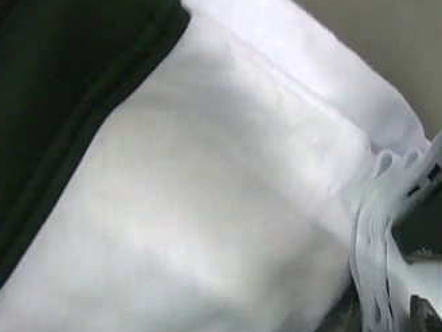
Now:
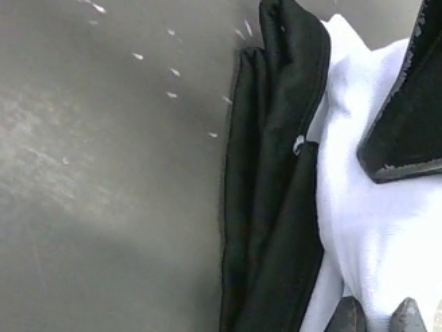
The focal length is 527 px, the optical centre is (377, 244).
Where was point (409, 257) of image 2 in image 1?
out of view
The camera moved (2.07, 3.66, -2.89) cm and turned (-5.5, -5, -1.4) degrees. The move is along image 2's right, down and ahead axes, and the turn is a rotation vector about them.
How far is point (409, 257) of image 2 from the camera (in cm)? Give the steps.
Match in image 1: out of view, so can't triangulate
Depth by eye ~ 13.4 cm
